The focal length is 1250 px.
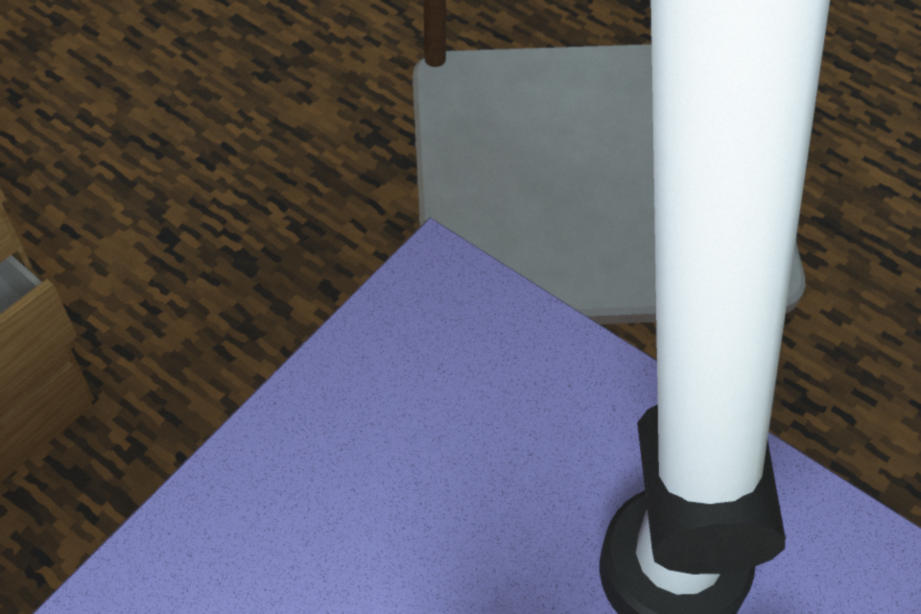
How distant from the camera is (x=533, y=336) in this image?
89.0 centimetres

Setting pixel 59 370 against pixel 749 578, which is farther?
pixel 59 370

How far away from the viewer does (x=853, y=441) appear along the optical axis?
6.022 feet

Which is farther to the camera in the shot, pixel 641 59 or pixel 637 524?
pixel 641 59

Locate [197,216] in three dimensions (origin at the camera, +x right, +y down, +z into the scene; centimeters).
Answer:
(-43.1, -14.9, 204.7)

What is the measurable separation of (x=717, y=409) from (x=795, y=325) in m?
1.449

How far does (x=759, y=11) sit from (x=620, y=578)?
0.469m

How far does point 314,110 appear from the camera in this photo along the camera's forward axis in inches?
85.72

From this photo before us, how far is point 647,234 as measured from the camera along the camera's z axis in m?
1.465

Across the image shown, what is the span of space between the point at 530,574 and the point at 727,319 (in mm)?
346

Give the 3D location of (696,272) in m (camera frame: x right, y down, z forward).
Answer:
(0.089, -0.013, 0.473)

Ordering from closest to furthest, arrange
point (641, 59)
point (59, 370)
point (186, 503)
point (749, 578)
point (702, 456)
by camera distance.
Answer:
1. point (702, 456)
2. point (749, 578)
3. point (186, 503)
4. point (641, 59)
5. point (59, 370)

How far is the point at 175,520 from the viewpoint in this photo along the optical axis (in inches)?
31.84

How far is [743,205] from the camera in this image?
43.3 centimetres

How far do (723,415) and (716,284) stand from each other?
0.106 m

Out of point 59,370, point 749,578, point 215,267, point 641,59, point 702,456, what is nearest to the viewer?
point 702,456

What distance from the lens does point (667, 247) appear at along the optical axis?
0.476 metres

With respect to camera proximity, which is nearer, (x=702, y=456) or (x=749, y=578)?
(x=702, y=456)

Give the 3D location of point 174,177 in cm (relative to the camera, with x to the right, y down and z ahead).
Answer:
(-47.9, -21.8, 209.2)

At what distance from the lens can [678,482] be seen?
2.090 ft

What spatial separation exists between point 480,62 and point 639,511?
94.9 centimetres

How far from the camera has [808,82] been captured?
0.395 metres
